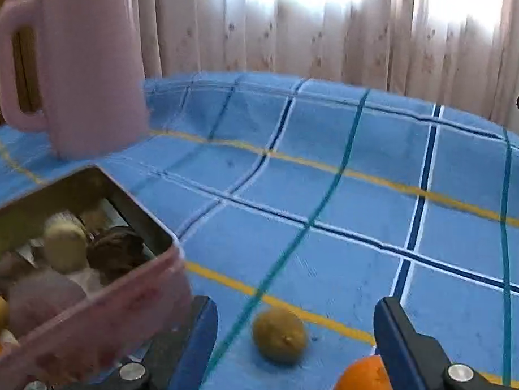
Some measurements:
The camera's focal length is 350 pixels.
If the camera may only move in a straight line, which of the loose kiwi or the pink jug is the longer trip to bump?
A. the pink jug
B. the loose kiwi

A. the pink jug

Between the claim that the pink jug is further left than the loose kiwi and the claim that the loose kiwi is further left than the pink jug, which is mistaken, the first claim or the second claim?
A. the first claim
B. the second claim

B. the second claim

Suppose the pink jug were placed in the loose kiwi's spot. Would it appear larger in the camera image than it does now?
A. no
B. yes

B. yes

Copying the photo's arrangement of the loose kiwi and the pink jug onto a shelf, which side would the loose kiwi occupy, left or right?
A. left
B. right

B. right

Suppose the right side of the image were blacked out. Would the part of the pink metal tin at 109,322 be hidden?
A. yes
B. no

B. no

